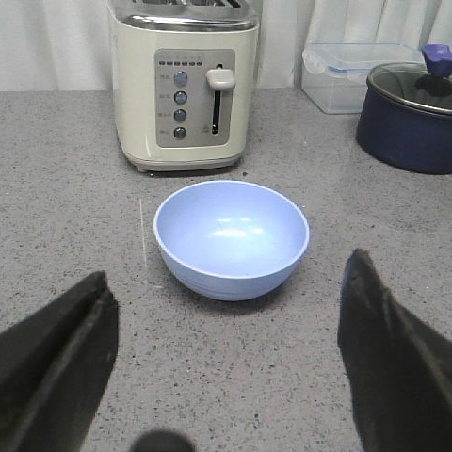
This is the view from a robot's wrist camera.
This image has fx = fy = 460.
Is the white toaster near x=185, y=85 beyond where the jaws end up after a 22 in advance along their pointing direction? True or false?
False.
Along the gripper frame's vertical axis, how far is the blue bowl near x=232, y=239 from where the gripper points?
Down 11.7 cm.
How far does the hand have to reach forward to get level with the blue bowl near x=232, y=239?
31.6 cm.
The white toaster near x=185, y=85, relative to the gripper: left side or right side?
Left.
